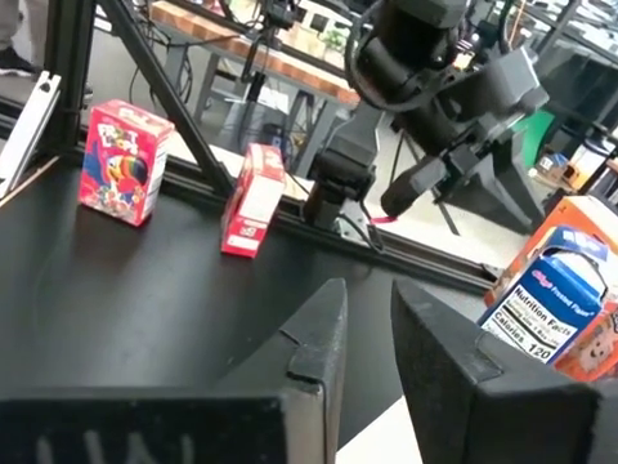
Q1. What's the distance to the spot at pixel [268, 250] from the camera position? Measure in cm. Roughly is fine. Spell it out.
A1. fifty-six centimetres

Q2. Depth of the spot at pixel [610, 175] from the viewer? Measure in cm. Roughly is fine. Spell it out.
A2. three hundred thirty-eight centimetres

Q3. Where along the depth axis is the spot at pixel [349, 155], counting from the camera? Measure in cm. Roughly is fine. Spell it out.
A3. fifty-seven centimetres

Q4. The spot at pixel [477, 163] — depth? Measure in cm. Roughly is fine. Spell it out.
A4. thirty-one centimetres

